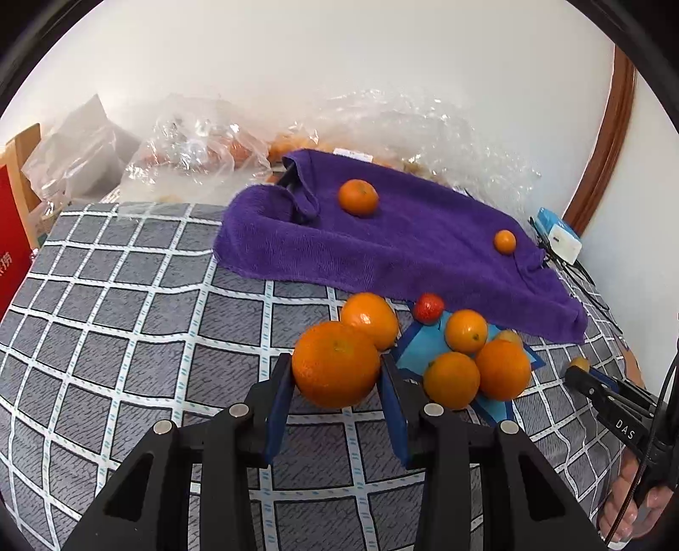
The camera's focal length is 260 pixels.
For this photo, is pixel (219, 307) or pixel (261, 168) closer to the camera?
Pixel (219, 307).
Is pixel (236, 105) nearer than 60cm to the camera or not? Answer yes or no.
Yes.
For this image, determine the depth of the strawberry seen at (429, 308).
16.7cm.
